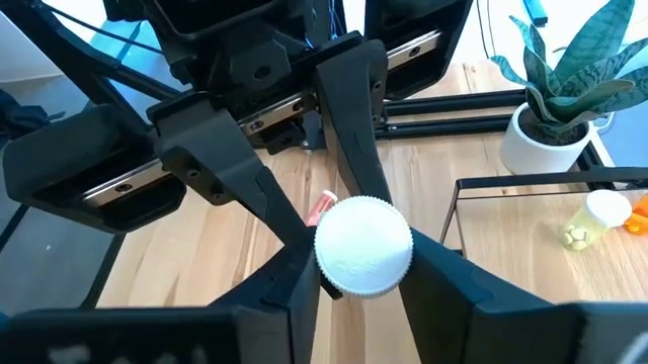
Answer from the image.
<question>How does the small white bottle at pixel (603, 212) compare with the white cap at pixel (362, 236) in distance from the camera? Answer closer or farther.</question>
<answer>farther</answer>
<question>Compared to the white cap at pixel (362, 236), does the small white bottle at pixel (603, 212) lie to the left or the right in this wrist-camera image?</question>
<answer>right</answer>
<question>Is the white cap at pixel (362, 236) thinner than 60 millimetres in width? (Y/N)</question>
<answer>Y</answer>
